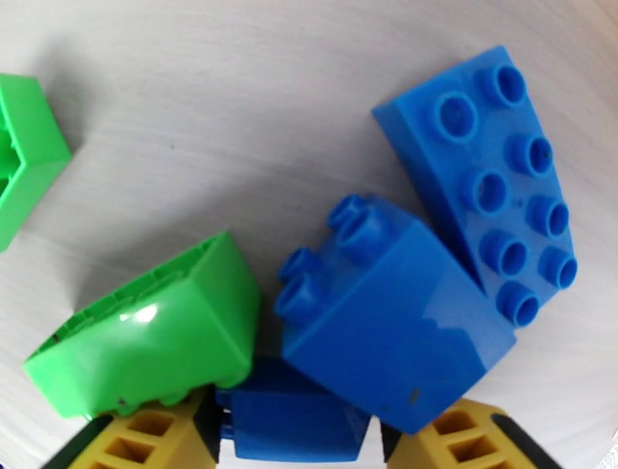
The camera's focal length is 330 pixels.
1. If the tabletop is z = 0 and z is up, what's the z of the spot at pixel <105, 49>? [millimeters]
0
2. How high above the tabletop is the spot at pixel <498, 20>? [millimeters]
0
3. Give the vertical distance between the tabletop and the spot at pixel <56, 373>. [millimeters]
32
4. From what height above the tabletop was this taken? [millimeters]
75
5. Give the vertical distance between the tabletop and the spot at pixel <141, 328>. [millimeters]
32
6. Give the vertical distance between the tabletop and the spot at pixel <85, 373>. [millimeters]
32
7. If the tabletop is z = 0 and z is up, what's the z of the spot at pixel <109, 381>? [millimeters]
32
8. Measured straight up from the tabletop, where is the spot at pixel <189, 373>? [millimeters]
32
